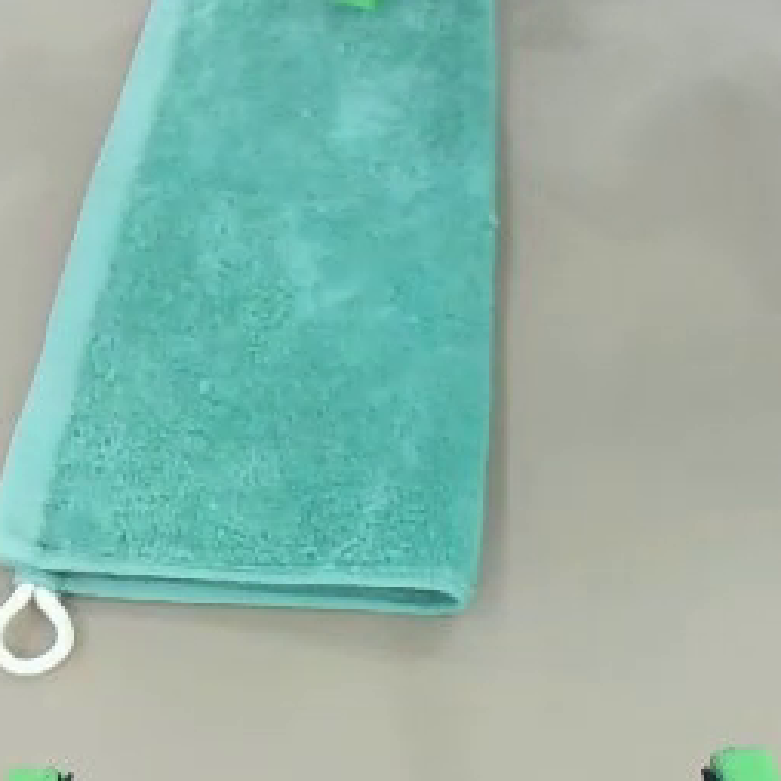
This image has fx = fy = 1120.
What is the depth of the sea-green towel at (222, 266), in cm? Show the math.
Real span: about 17.3 cm
Opposite edges: (70, 256), (496, 286)
Span in pixels = sqrt((496 - 70)^2 + (286 - 256)^2) = 427 px
Depth = focal length * real span / span in pixels = 1120 * 17.3 / 427 = 45.4 cm
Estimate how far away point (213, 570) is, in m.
0.377
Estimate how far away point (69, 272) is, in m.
0.435
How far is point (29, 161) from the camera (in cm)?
46.4
